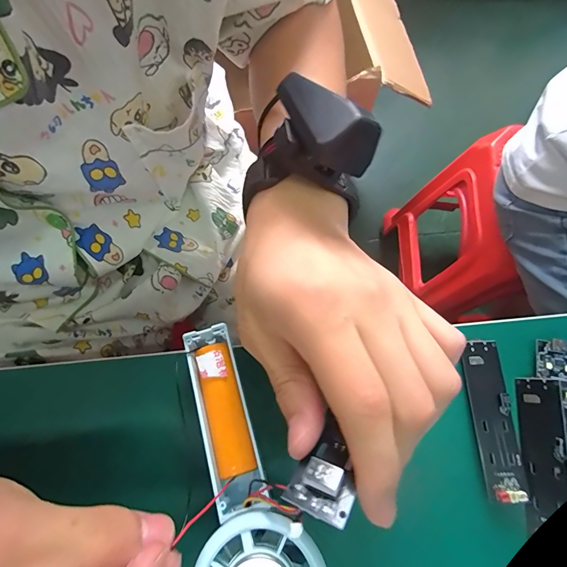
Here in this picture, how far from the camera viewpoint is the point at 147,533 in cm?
14.3

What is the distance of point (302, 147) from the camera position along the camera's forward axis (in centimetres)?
18.1

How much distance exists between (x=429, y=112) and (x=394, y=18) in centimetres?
61.1

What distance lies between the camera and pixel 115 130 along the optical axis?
0.26 m

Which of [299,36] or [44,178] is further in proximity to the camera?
[299,36]

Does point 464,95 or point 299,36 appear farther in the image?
point 464,95

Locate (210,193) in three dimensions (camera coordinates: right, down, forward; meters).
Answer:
(-0.078, -0.097, 0.386)

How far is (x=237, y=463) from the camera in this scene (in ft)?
0.62

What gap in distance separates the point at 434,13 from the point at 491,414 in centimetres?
167.0

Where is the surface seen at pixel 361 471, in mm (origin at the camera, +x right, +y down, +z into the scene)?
(27, 66, 125)

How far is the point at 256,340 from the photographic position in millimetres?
162

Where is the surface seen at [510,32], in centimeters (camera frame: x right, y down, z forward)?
(81.4, -90.0, 128.2)

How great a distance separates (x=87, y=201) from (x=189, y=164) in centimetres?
9.7

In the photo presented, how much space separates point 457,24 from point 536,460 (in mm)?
1685

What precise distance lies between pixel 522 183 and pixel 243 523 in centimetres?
53.0

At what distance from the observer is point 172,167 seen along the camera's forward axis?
1.086ft

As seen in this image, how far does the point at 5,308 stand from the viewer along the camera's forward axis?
0.38m

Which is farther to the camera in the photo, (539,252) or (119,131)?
(539,252)

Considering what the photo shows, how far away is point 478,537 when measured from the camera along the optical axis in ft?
0.68

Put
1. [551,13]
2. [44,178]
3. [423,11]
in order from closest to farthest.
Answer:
1. [44,178]
2. [551,13]
3. [423,11]

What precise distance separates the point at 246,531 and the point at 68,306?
315 millimetres

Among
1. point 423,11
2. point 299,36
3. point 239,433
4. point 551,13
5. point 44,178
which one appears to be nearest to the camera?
point 239,433

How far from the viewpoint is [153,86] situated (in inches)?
10.96
